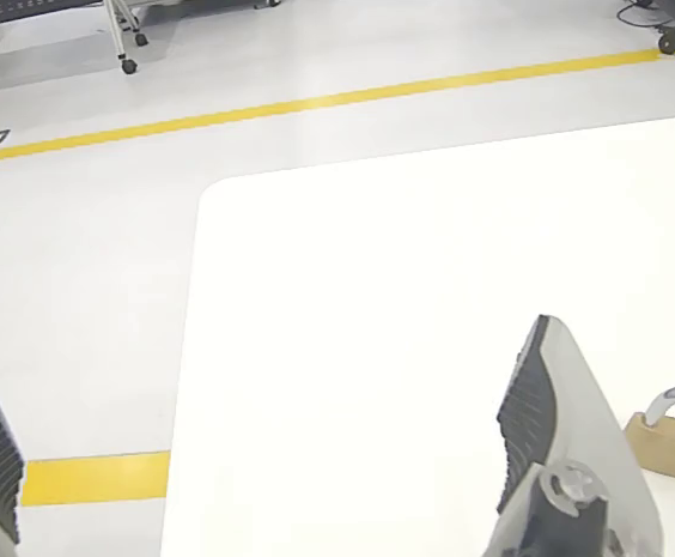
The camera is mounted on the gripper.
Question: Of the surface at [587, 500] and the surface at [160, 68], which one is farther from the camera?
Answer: The surface at [160, 68] is the farther one.

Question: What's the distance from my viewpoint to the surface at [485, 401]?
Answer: Depth: 336mm.

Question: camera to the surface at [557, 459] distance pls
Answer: 93mm.

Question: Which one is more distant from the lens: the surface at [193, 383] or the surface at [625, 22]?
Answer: The surface at [625, 22] lies farther out.

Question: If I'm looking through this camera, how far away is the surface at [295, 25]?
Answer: Depth: 2713mm.

